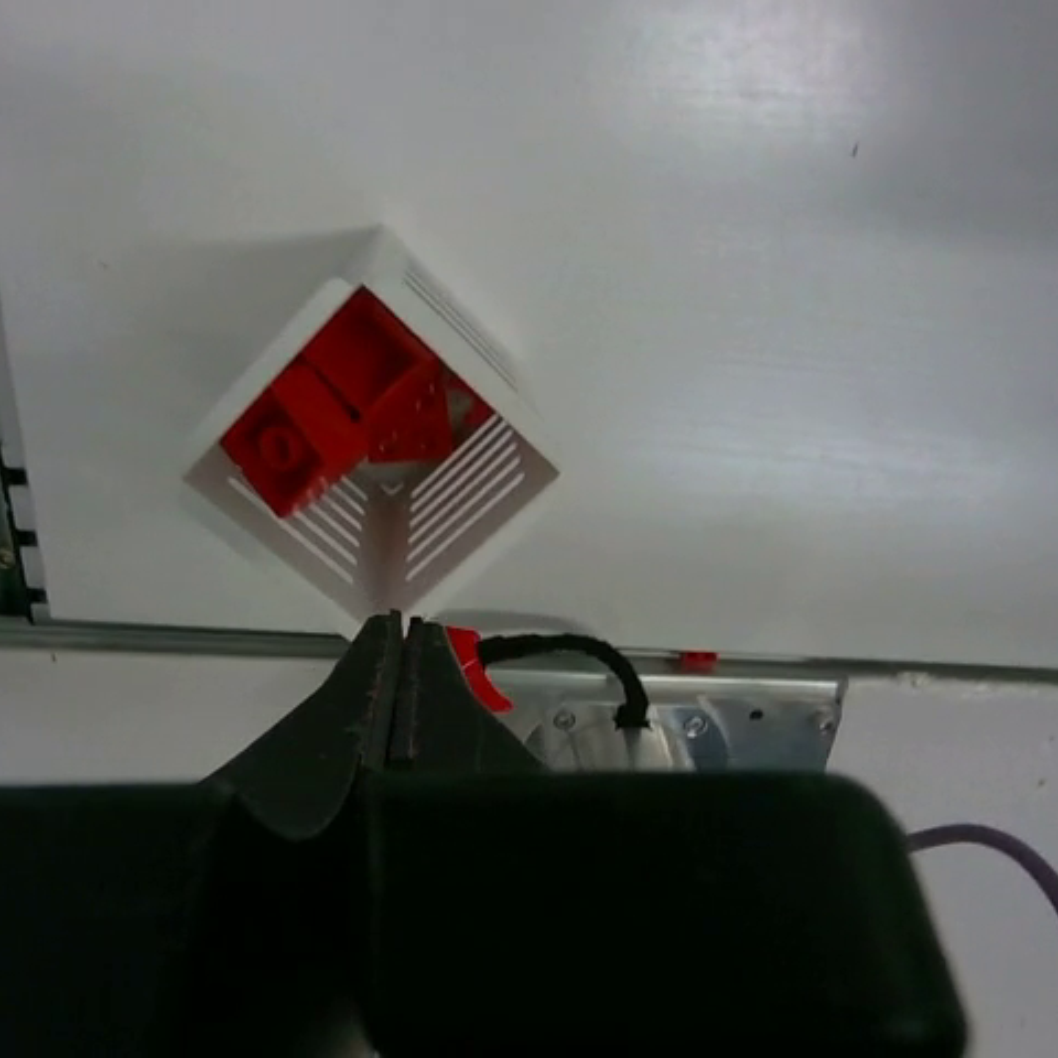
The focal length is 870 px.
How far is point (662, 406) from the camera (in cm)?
33.8
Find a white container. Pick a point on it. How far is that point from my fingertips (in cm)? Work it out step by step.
Where the fingertips would meet: pixel (407, 637), depth ≈ 14.9 cm
White container: pixel (386, 541), depth ≈ 30.7 cm
Forward = object depth − fingertip depth = 30.7 − 14.9 = 15.8 cm
Right of the fingertips ≈ -1.5 cm
Down from the fingertips ≈ -1.5 cm
Straight-line distance = √(forward² + right² + down²) = √(15.8² + (-1.5)² + (-1.5)²) = 15.9 cm
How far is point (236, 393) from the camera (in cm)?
22.5
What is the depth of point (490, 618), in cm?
38.1
